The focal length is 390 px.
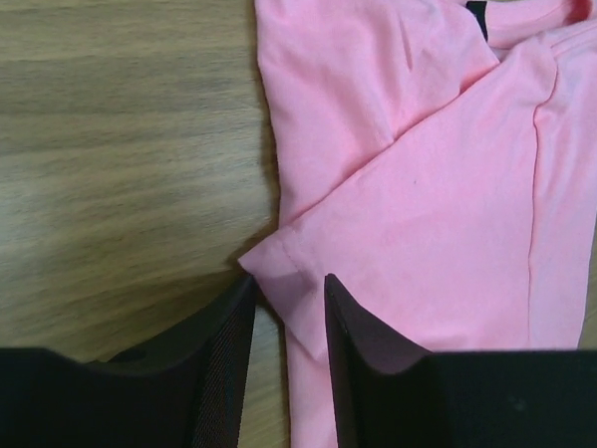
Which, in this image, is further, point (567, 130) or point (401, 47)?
point (567, 130)

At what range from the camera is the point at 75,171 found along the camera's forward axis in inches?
4.82

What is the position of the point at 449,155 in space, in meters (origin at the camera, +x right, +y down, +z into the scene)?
(0.074, -0.033, 0.190)

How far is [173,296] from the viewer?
14.0 centimetres

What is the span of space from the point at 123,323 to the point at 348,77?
0.12 metres

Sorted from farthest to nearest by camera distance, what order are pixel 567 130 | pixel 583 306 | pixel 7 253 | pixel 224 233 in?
pixel 583 306 → pixel 567 130 → pixel 224 233 → pixel 7 253

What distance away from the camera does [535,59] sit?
19.3 centimetres

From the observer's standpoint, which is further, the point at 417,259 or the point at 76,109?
the point at 417,259

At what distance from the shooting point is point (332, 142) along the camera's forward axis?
0.520ft

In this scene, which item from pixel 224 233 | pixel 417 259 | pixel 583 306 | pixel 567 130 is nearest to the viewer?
pixel 224 233

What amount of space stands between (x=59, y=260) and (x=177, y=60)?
0.250 ft

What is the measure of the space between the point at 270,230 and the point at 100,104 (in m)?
0.07

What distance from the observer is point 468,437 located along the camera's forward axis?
0.03m

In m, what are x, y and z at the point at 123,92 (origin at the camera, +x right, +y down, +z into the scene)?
(-0.056, -0.042, 0.126)

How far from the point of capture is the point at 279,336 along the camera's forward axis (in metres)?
0.16

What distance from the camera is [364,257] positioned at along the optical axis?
0.572 feet

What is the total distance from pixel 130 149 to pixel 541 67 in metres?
0.20

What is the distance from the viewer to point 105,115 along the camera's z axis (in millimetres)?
125

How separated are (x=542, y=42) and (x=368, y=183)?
0.12 metres

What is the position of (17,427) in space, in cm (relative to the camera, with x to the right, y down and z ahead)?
(-2.4, 1.8, 3.3)

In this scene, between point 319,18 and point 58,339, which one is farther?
point 319,18

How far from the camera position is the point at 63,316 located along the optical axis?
12.5cm

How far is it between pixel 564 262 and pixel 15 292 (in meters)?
0.29
